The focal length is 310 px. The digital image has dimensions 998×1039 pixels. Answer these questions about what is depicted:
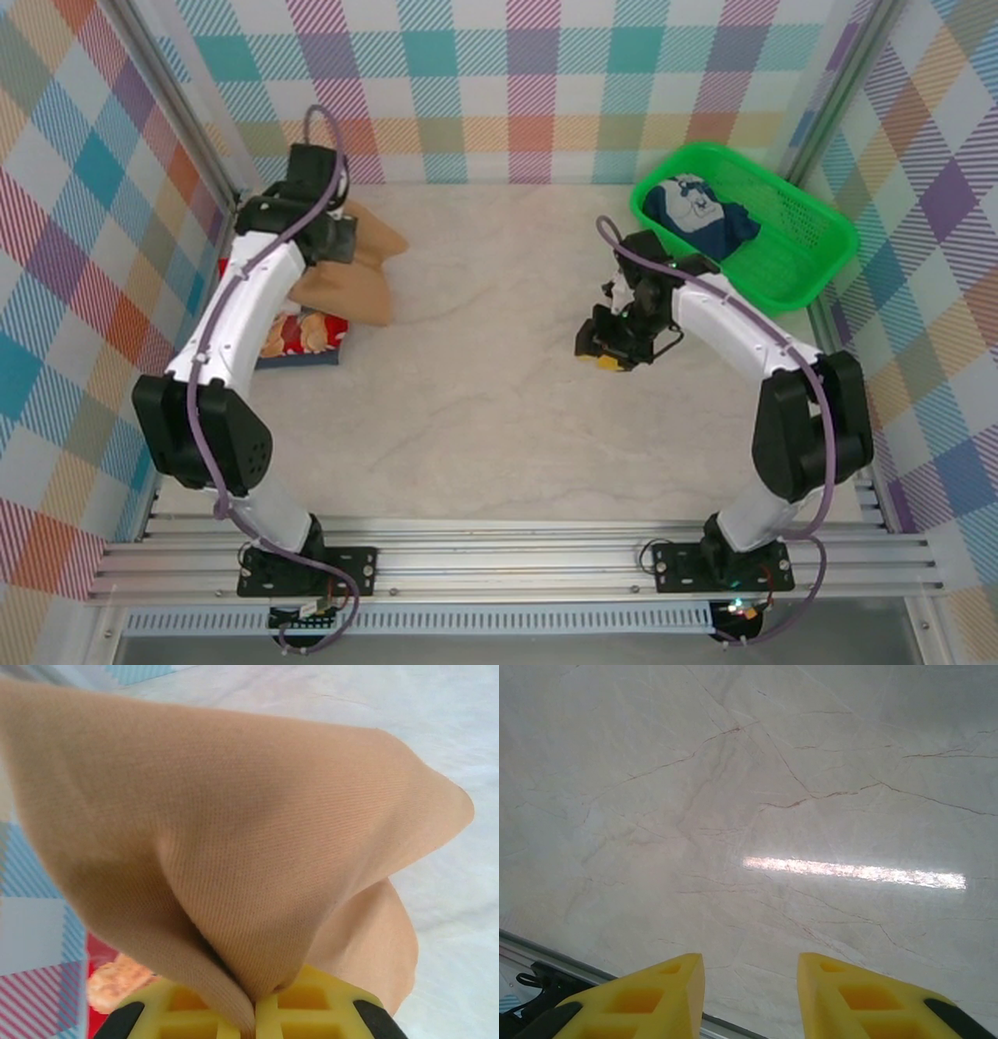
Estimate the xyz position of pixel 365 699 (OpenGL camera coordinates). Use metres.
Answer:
(0.133, 0.170, -0.334)

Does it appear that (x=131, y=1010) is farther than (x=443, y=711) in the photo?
No

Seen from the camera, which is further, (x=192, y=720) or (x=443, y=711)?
(x=443, y=711)

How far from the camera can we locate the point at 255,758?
2.64 inches

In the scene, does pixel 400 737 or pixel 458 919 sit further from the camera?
pixel 400 737

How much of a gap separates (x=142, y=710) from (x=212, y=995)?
0.194 ft

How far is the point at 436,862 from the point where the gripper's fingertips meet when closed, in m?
0.266

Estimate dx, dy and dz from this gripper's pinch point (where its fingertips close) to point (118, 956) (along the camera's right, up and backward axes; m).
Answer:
(-0.132, -0.072, -0.221)

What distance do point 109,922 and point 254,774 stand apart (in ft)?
0.145

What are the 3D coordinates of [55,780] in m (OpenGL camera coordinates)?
(-0.034, 0.013, -0.055)

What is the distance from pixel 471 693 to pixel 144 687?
0.400 meters

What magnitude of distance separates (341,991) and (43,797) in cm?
7.1

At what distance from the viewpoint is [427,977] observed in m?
0.273

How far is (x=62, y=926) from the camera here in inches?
16.35

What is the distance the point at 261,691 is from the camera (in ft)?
1.229

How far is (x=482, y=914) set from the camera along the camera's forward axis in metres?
0.269

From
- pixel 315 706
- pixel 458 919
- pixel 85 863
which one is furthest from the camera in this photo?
pixel 315 706

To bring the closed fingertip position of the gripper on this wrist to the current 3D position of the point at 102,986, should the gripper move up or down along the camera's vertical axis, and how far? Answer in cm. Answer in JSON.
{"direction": "down", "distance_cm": 10.1}

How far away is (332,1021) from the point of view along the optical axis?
58mm

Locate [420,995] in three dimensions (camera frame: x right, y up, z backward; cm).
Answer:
(15.8, -12.8, -27.2)

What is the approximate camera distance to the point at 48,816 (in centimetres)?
5.6

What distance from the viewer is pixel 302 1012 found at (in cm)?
6.0

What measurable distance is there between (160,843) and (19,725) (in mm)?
32

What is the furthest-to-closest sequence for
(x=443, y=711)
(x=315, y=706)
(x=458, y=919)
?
(x=315, y=706) > (x=443, y=711) > (x=458, y=919)

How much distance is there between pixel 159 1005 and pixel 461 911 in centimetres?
30.2

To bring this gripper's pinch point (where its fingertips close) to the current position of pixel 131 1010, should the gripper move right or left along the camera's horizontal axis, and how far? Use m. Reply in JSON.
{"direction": "left", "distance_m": 0.023}

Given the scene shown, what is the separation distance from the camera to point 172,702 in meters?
0.415
